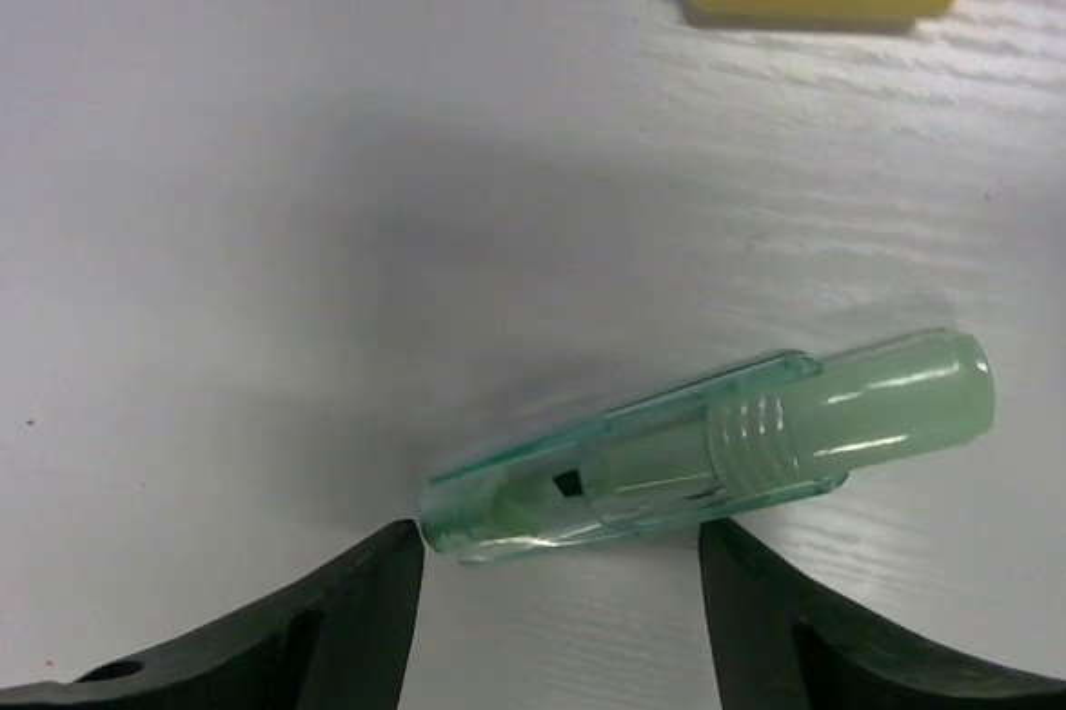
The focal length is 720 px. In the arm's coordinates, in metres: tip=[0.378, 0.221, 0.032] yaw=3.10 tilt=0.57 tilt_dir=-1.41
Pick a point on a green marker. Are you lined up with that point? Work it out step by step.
Green marker: pixel (772, 431)
Where the gripper would land: (559, 533)
Error right in the picture ≈ 0.041 m
Error up in the picture ≈ 0.025 m
Picture right, in the arm's axes = (cos(yaw), sin(yaw)) = (cos(3.10), sin(3.10)) = (-0.999, 0.042)
Picture up, in the arm's axes = (-sin(yaw), cos(yaw)) = (-0.042, -0.999)
Move = error right × picture right + error up × picture up = 0.041 × (-0.999, 0.042) + 0.025 × (-0.042, -0.999) = (-0.042, -0.023) m
Target = tip + move = (0.378, 0.221) + (-0.042, -0.023) = (0.336, 0.198) m
Length of the move = √((-0.042)² + (-0.023)²) = 0.048 m
Lined up (within 0.02 m)? 0.048 ≥ 0.02, so no
